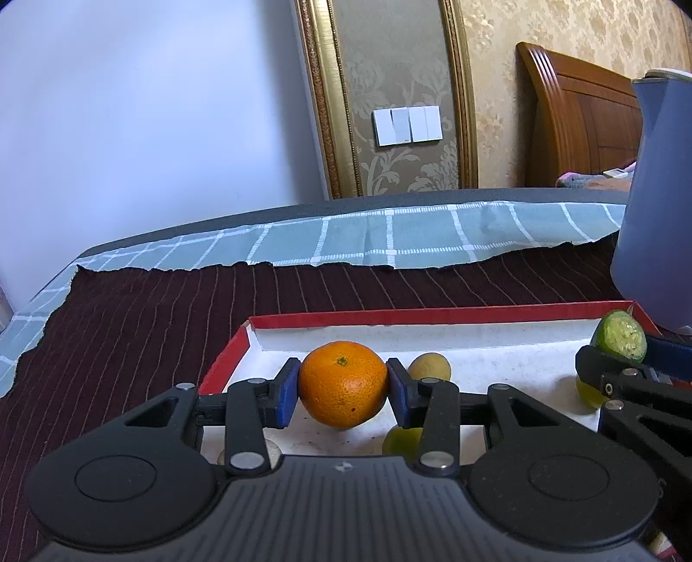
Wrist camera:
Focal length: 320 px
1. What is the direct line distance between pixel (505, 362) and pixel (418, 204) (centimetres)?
From pixel (505, 362) to pixel (418, 204) it is 31.6 centimetres.
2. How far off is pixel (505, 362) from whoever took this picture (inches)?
From where the picture was taken, pixel (505, 362) is about 8.0 inches away.
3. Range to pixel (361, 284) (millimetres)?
Pixel (361, 284) appears at a camera distance of 315 millimetres.
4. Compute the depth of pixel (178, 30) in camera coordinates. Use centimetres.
The z-distance from the camera to pixel (178, 30) is 53.8 centimetres.
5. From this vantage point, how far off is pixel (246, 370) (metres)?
Measured from the camera, pixel (246, 370) is 0.225 metres away.
